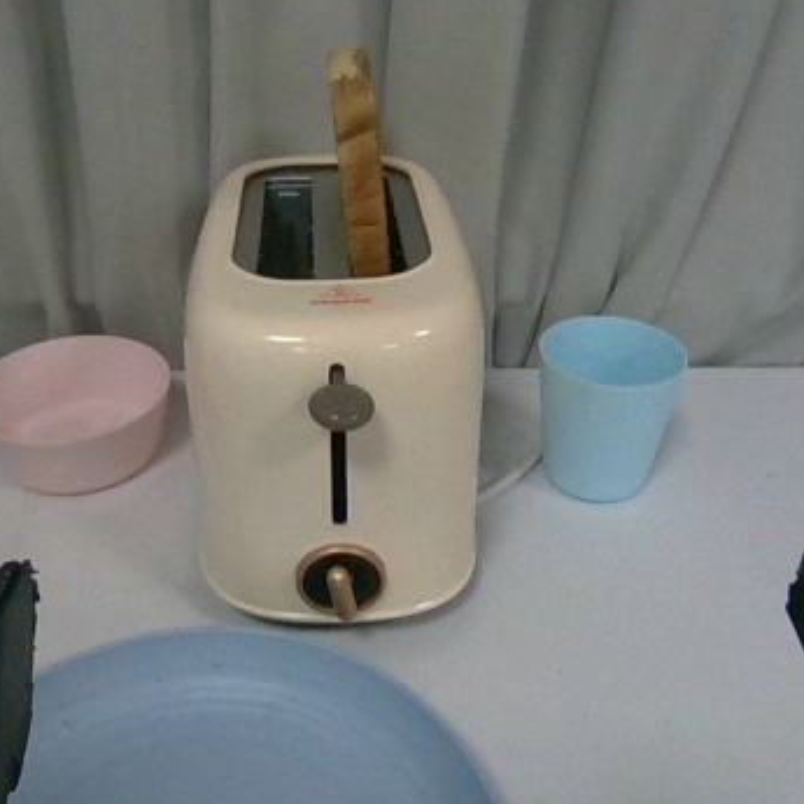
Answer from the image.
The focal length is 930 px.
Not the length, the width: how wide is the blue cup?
6.5 cm
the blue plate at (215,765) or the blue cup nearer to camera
the blue plate
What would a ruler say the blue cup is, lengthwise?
10.0 cm
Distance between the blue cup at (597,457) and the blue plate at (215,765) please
25.0 cm
